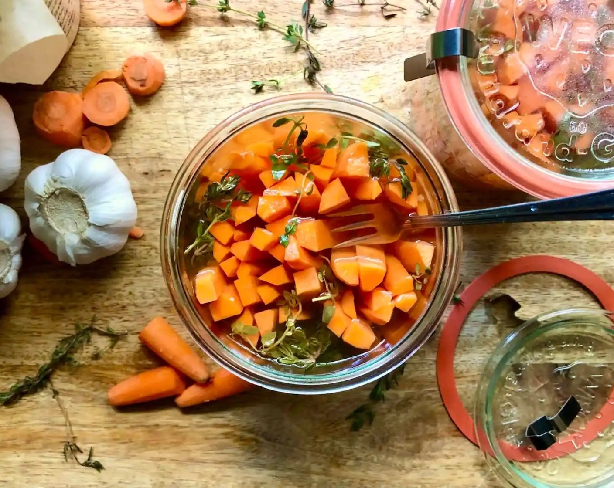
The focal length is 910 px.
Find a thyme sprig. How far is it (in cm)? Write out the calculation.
Position in the image: (72, 438)
Opposite edges: (49, 381), (98, 471)
Apparent size = √((98 − 49)² + (471 − 381)²) = 102 px
True size ≈ 4.4 cm
Depth = focal length × true size ÷ apparent size = 910 × 4.4 ÷ 102 = 39.3 cm
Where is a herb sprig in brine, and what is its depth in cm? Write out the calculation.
Position in the image: (215, 212)
Opposite edges: (193, 256), (236, 175)
Apparent size = √((236 − 193)² + (256 − 175)²) = 92 px
True size ≈ 3.6 cm
Depth = focal length × true size ÷ apparent size = 910 × 3.6 ÷ 92 = 35.6 cm
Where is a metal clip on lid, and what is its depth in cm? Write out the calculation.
Position in the image: (440, 52)
Opposite edges: (403, 72), (472, 34)
Apparent size = √((472 − 403)² + (72 − 34)²) = 79 px
True size ≈ 2.9 cm
Depth = focal length × true size ÷ apparent size = 910 × 2.9 ÷ 79 = 33.4 cm
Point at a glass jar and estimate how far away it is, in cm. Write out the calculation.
Position in the image: (337, 368)
Opposite edges: (305, 393), (310, 93)
Apparent size = √((310 − 305)² + (393 − 93)²) = 300 px
True size ≈ 11.7 cm
Depth = focal length × true size ÷ apparent size = 910 × 11.7 ÷ 300 = 35.5 cm
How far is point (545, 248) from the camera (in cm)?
39.7
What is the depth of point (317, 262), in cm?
34.8
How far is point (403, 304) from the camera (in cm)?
34.7
